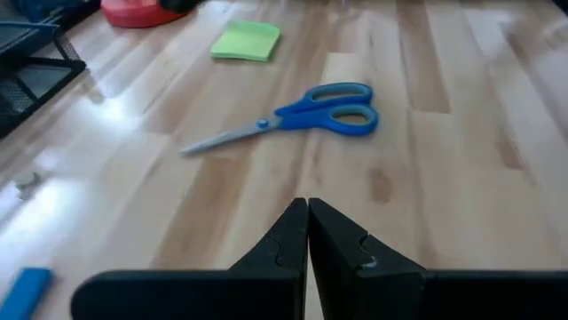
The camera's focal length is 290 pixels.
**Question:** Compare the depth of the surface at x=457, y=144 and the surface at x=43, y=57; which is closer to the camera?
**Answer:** the surface at x=457, y=144

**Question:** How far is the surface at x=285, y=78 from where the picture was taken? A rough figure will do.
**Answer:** around 33 cm

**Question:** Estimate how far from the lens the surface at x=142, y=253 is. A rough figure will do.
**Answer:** around 20 cm

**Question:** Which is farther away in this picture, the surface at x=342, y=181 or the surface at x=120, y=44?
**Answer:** the surface at x=120, y=44

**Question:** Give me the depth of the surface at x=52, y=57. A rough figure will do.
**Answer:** around 38 cm

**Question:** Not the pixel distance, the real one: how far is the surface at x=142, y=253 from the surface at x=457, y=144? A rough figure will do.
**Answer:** around 27 cm

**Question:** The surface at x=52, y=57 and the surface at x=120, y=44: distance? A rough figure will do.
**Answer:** around 8 cm

